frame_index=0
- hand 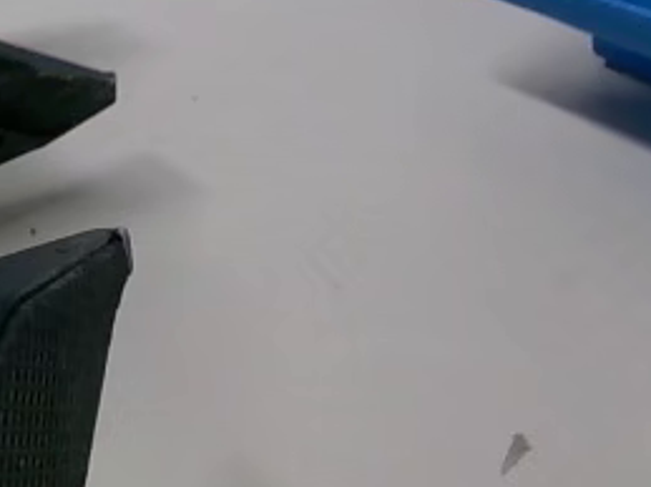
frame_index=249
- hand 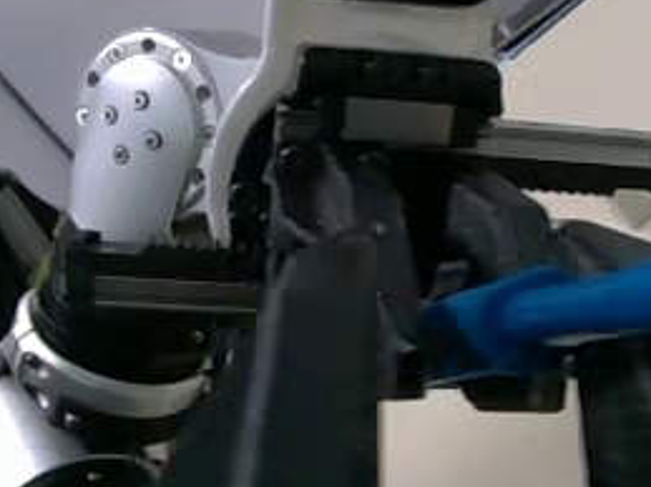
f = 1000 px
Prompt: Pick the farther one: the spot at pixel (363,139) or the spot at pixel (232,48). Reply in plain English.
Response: Of the spot at pixel (363,139) and the spot at pixel (232,48), the more remote from the camera is the spot at pixel (232,48).

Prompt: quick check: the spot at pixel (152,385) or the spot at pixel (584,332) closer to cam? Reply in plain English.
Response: Of the spot at pixel (152,385) and the spot at pixel (584,332), the one in front from the camera's view is the spot at pixel (584,332).

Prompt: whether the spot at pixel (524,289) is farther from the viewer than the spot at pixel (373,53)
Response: No

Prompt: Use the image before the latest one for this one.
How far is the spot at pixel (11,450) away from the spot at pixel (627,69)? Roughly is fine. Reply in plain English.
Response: The distance of the spot at pixel (11,450) from the spot at pixel (627,69) is about 7 in.

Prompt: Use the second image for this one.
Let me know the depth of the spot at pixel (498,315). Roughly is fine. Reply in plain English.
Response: The range from the camera to the spot at pixel (498,315) is 3 in.

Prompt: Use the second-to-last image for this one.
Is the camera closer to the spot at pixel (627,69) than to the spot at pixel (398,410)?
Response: No

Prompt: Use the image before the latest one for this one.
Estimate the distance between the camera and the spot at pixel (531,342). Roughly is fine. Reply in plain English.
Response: The camera sees the spot at pixel (531,342) at a depth of 6 in.

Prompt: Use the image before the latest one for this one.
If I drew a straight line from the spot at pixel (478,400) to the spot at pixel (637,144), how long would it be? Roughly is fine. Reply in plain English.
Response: The spot at pixel (637,144) lies at a distance from the spot at pixel (478,400) of about 3 in.

